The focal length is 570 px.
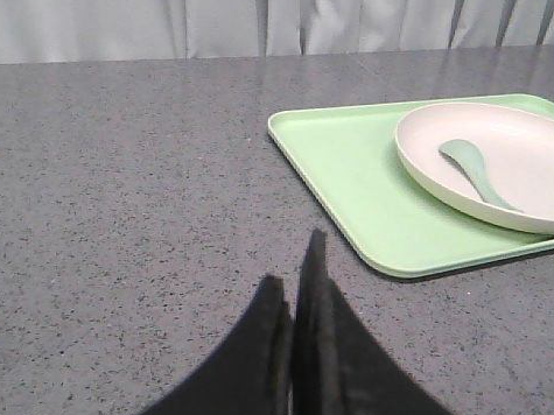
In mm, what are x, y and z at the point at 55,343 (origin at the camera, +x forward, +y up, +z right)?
(344, -79, -128)

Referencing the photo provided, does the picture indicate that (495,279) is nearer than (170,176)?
Yes

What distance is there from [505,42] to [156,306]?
79.8 cm

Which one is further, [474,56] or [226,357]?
[474,56]

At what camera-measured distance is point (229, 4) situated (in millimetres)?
724

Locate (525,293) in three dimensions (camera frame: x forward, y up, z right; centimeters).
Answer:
(41.1, -6.2, 18.0)

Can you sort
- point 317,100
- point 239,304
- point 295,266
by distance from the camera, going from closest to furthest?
point 239,304 < point 295,266 < point 317,100

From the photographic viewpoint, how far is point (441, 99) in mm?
710

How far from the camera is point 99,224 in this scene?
0.441 metres

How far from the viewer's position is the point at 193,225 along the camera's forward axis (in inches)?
17.65

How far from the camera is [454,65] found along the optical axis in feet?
2.705

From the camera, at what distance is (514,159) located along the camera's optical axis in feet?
1.888

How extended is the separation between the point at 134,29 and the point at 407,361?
0.540 m

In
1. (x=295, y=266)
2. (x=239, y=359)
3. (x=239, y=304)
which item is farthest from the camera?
(x=295, y=266)

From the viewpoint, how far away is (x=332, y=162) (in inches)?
21.34

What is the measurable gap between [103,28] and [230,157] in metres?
0.283

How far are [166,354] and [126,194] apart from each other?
0.578 ft

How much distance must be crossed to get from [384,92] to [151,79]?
28.6cm

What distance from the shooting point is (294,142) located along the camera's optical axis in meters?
0.570

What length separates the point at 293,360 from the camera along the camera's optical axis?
11.4cm

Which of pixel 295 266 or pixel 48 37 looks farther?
pixel 48 37

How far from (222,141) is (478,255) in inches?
10.61

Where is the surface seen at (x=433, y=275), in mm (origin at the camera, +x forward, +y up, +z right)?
(420, -50, 116)
